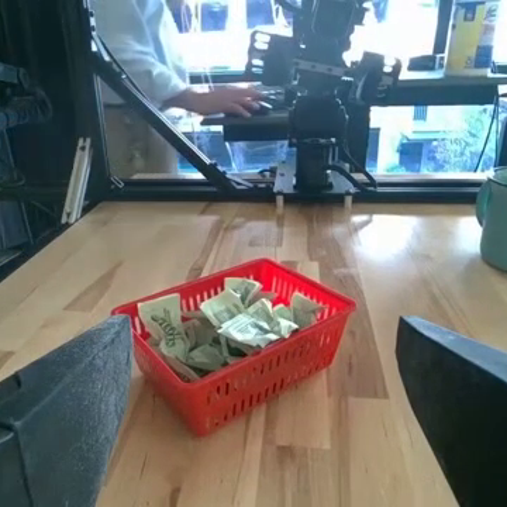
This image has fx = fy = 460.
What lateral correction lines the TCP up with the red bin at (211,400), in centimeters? Left: 2.0 centimeters.
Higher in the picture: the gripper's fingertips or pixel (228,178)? Pixel (228,178).
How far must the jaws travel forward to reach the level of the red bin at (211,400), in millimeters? 146 millimeters.
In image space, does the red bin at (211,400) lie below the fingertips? Yes.
